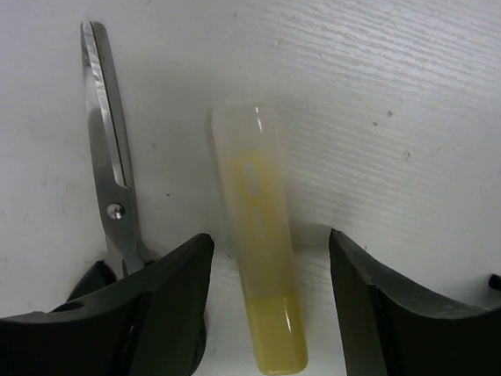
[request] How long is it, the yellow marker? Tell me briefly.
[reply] Approximately 4.6 inches.
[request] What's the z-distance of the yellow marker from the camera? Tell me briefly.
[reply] Close to 5.5 inches.
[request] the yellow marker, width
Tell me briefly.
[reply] It measures about 0.9 inches.
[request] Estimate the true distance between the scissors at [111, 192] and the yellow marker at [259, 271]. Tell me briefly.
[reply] About 2.7 inches, straight-line.
